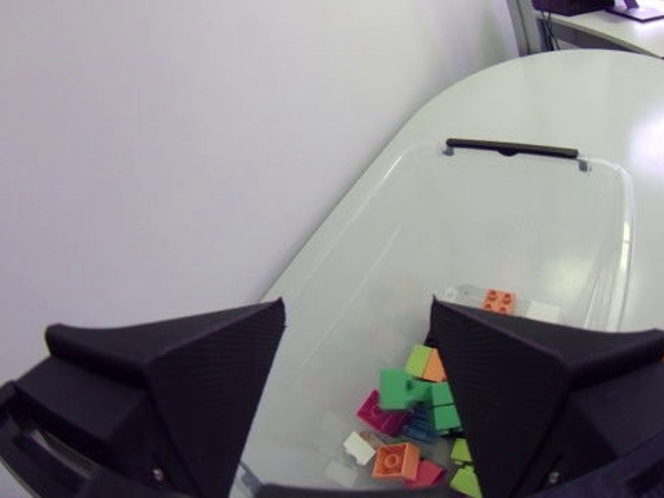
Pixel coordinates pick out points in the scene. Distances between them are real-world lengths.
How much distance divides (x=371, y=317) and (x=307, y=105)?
37.5 centimetres

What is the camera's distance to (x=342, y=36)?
0.48m

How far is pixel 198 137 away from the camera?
37.4 centimetres

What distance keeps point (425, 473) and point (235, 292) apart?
1.211ft

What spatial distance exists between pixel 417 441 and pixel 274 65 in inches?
20.21

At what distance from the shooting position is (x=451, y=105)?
0.60m

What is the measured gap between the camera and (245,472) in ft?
0.49

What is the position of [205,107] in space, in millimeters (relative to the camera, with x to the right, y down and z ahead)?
(-174, -186, 367)

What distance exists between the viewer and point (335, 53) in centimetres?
48.0

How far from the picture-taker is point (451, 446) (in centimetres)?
22.6

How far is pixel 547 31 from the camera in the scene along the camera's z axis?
0.83 metres

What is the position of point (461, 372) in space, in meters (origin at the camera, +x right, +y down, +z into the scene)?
(0.035, 0.035, 0.077)

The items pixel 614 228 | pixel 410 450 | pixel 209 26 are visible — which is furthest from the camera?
pixel 209 26

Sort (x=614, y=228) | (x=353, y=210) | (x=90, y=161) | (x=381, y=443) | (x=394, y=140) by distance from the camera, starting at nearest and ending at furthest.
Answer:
1. (x=614, y=228)
2. (x=381, y=443)
3. (x=90, y=161)
4. (x=353, y=210)
5. (x=394, y=140)

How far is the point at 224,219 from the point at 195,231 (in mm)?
48

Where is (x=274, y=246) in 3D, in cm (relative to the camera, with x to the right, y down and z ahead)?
(-9.3, -0.3, 50.4)

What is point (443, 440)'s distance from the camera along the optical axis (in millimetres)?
232

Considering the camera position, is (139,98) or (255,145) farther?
(255,145)

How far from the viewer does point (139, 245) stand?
35.4 cm

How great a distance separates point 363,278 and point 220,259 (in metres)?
0.28

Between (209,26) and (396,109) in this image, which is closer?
(209,26)

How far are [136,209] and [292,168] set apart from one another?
0.825 feet

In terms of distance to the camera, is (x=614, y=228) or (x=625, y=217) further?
(x=614, y=228)
